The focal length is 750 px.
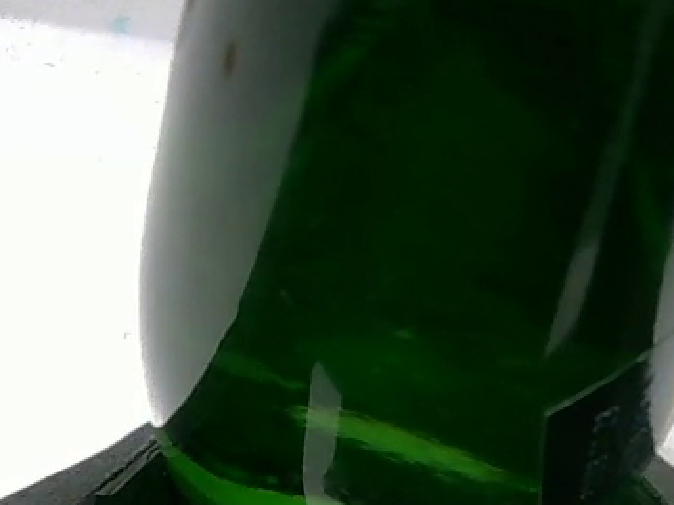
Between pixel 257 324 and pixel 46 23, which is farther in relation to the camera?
pixel 46 23

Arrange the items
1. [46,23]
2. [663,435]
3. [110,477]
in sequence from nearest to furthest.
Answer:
[110,477] < [663,435] < [46,23]

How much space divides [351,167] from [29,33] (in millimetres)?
172

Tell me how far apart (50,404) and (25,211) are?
50 millimetres

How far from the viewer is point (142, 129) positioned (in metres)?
0.203

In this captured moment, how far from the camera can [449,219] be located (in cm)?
7.3

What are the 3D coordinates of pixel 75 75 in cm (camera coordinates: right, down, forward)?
(-6.8, -4.6, 21.0)

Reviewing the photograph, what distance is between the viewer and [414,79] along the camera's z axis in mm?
70

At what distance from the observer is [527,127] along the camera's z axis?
0.070 metres

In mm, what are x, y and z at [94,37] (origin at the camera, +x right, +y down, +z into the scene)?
(-64, -57, 217)

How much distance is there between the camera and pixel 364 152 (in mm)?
73

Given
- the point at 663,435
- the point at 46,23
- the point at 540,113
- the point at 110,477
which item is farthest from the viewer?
the point at 46,23

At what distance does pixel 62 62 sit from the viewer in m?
0.212

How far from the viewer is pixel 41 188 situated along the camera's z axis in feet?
0.633

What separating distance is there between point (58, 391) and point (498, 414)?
117mm

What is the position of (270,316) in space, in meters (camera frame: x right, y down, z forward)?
(-0.007, 0.007, 0.083)

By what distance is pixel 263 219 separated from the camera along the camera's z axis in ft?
0.263

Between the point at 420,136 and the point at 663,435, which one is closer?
the point at 420,136

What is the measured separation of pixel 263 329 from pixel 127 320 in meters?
0.100

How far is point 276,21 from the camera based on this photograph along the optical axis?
0.074 m

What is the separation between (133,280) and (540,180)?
0.130 metres

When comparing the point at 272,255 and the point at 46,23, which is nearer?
the point at 272,255
